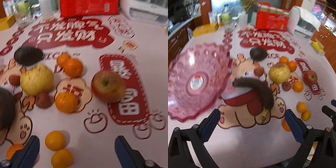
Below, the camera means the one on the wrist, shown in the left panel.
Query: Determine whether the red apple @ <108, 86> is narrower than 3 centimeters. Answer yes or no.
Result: No.
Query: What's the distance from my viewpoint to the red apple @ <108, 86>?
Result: 21.6 centimeters.
